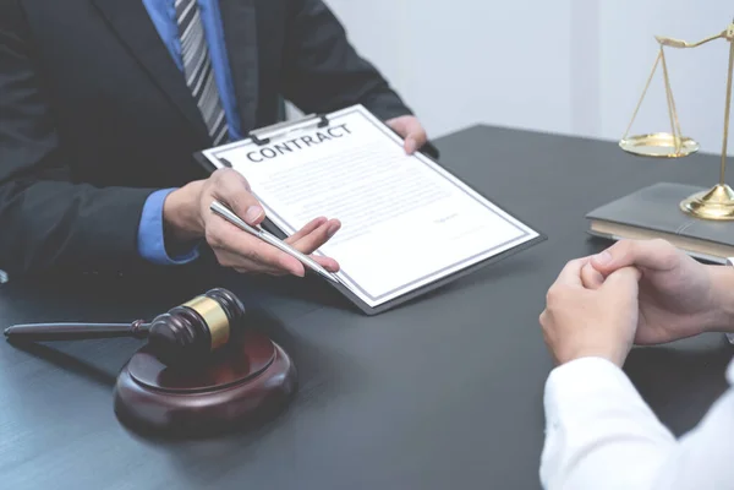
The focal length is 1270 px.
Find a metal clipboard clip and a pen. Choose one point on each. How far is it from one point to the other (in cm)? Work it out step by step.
Metal clipboard clip: pixel (286, 128), depth ≈ 124.6 cm
Pen: pixel (269, 239), depth ≈ 107.7 cm
Offset across the image ≈ 11.0 cm
Depth offset = 124.6 − 107.7 = 16.9 cm
Total distance = √(offset across the image² + depth offset²) = √(11.0² + 16.9²) = 20.2 cm
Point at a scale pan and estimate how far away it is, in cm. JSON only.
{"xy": [658, 146], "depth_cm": 120.0}
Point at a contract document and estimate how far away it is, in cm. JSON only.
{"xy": [373, 203], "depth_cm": 117.4}
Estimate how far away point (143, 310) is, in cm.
110.3
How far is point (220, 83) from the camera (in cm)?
144.4
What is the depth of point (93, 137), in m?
1.382
